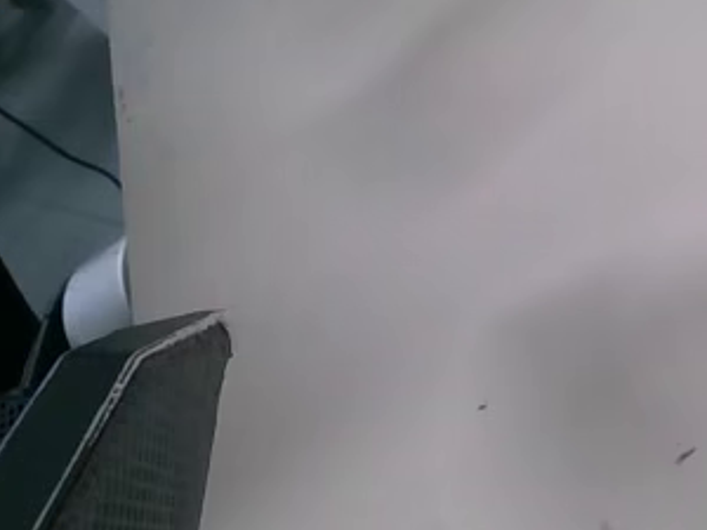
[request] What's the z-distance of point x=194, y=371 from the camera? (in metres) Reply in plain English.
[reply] 0.092 m, roughly.
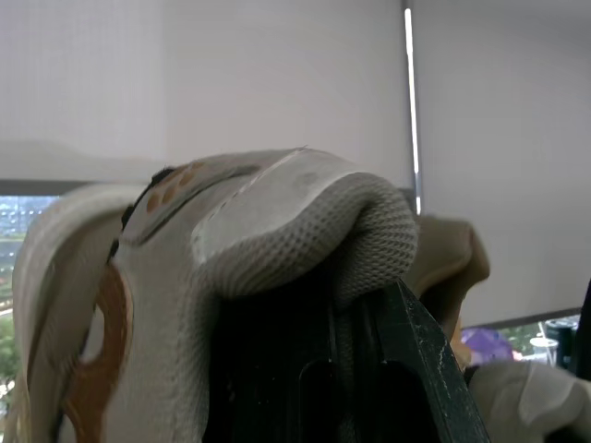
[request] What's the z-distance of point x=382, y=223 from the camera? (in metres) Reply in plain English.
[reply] 0.064 m, roughly.
